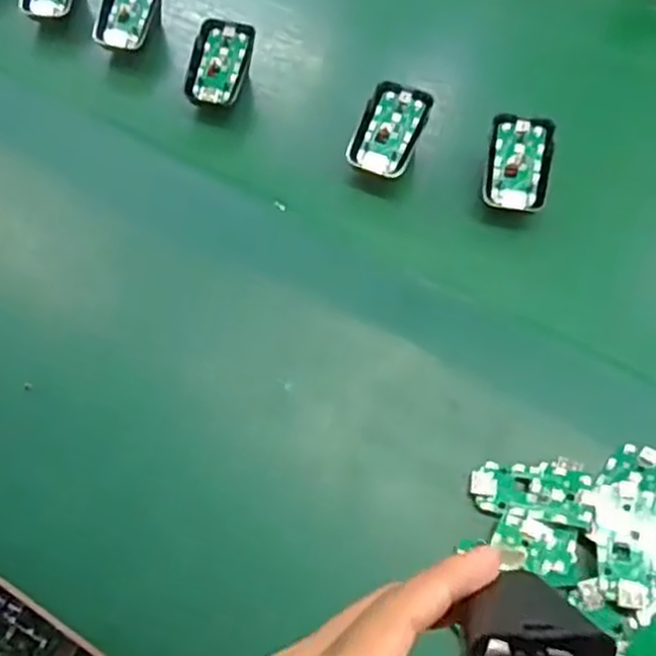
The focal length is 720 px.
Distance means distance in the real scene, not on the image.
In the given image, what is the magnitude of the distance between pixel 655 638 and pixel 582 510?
68mm

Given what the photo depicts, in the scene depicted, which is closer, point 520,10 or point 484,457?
point 484,457

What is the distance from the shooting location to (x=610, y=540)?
0.40 meters

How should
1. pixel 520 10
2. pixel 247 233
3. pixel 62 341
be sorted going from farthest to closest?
pixel 520 10 → pixel 247 233 → pixel 62 341

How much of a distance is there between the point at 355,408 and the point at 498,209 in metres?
0.19

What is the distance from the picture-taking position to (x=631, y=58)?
727 mm

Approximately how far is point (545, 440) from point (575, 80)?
1.492 ft

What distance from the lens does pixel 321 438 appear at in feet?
1.41

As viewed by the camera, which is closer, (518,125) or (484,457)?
(484,457)

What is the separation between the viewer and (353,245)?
0.51m

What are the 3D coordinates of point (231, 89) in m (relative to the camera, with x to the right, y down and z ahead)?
(-0.076, -0.183, 0.553)

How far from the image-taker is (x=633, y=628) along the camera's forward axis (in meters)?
0.38

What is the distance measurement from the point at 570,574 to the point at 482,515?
0.05 meters

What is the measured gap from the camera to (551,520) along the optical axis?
40.2 centimetres

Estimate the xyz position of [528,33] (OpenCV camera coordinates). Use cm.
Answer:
(19.9, -29.6, 75.8)

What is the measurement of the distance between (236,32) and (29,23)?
0.644 feet

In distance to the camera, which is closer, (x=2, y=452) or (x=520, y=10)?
(x=2, y=452)

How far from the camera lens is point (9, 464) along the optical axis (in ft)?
1.38

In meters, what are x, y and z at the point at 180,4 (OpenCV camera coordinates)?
(-0.131, -0.283, 0.629)

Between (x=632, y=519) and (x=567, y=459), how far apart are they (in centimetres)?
4.5

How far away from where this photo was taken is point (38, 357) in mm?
443

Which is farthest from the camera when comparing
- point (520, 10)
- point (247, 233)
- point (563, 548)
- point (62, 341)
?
point (520, 10)

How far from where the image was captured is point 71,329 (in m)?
0.46
